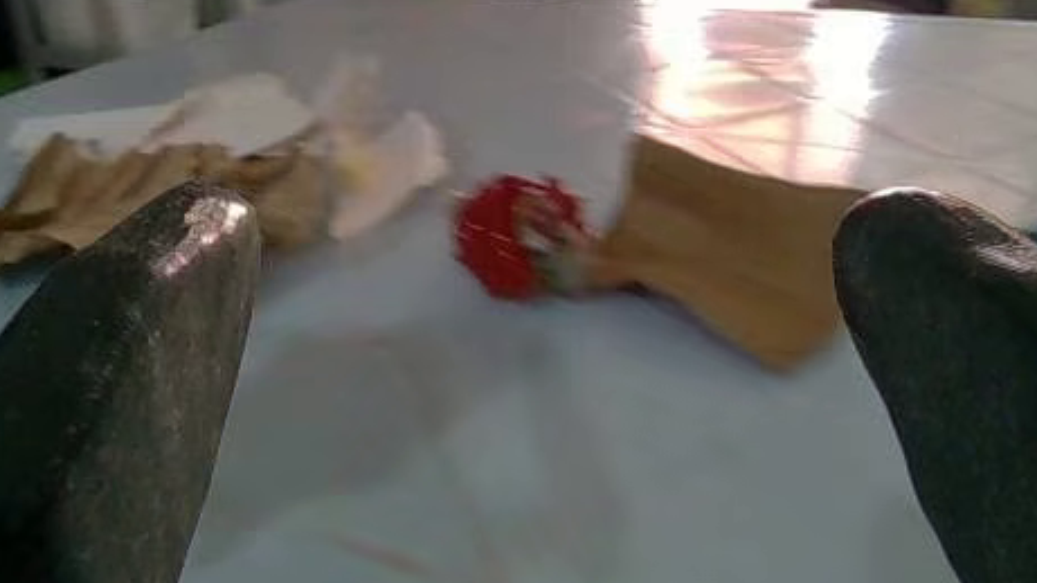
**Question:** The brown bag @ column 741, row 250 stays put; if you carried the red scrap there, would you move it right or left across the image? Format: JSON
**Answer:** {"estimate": "right"}

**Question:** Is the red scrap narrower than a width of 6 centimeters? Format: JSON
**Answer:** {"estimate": true}

